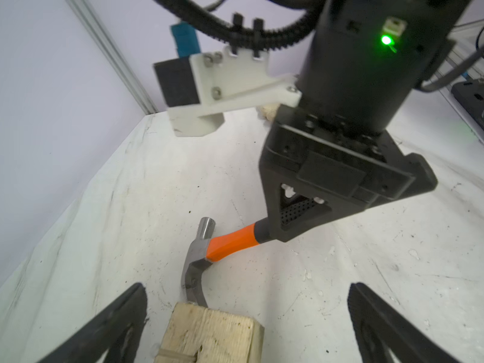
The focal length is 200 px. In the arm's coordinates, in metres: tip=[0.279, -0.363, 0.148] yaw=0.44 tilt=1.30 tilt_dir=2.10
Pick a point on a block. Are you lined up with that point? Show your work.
Block: at (214, 336)
Spot straight below the gripper: (297, 348)
Offset right in the image ≈ -0.061 m
Offset up in the image ≈ 0.004 m
Image right, in the arm's axes = (cos(yaw), sin(yaw)) = (cos(0.44), sin(0.44)) = (0.905, 0.426)
Image up, in the arm's axes = (-sin(yaw), cos(yaw)) = (-0.426, 0.905)
Move = offset right × image right + offset up × image up = -0.061 × (0.905, 0.426) + 0.004 × (-0.426, 0.905) = (-0.057, -0.022) m
New position = tip + move = (0.279, -0.363) + (-0.057, -0.022) = (0.222, -0.385) m
Distance to move = √((-0.057)² + (-0.022)²) = 0.061 m
Lined up (within 0.02 m)? 0.061 ≥ 0.02, so no
